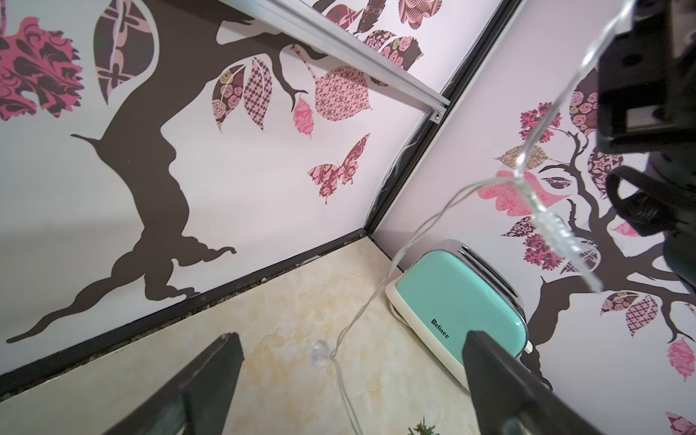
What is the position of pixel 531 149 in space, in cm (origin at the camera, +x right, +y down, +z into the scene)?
(45.0, -15.6, 60.2)

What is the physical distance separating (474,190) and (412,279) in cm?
30.2

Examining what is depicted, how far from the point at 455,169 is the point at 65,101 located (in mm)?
747

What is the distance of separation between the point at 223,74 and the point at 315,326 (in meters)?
0.417

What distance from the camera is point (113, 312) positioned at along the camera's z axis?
0.349 meters

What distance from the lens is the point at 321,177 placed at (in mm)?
547

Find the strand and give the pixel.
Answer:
(400,255)

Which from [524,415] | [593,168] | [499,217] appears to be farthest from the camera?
[499,217]

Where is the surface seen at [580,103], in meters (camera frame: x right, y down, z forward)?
(0.514, -0.236, 0.539)

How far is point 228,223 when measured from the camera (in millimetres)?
425

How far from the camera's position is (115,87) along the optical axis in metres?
0.214

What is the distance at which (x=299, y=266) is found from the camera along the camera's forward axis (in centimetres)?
61.4

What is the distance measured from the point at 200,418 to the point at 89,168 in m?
0.277

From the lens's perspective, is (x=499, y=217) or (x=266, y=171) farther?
(x=499, y=217)

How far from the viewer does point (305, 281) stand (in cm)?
56.5

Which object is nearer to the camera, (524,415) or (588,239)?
(524,415)

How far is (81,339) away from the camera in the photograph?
1.088ft

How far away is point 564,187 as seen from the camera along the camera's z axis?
1.893ft
